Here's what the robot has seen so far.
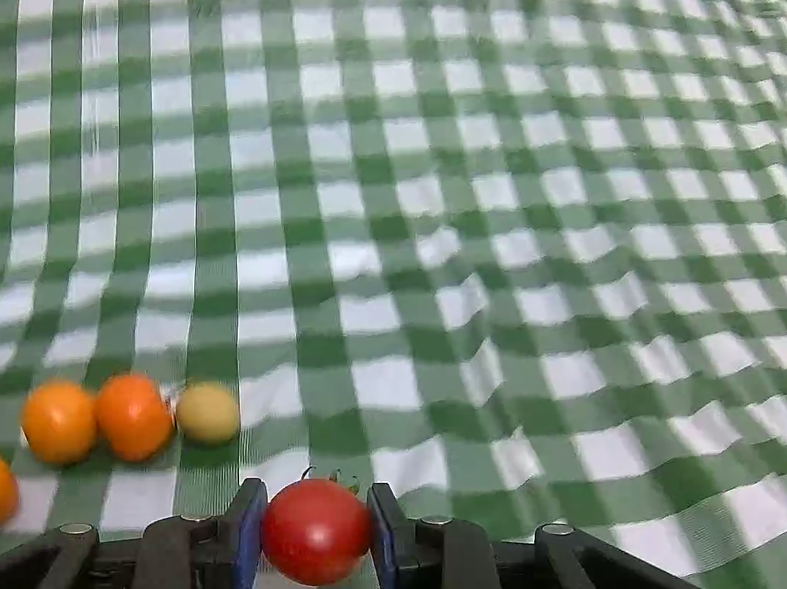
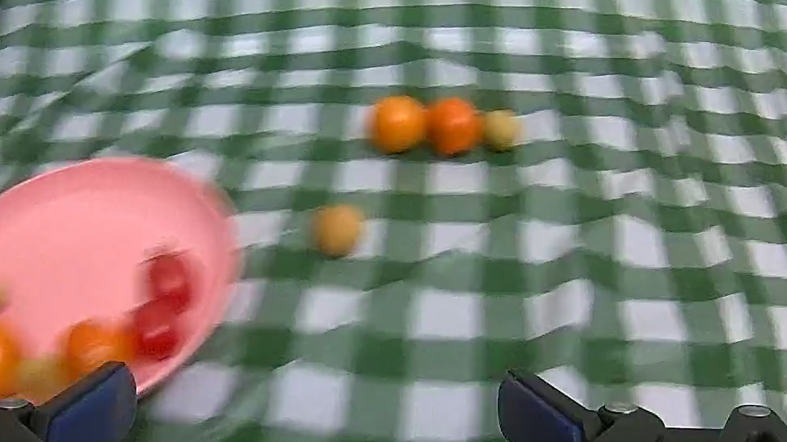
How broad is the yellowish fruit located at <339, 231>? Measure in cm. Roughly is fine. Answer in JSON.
{"value_cm": 3}
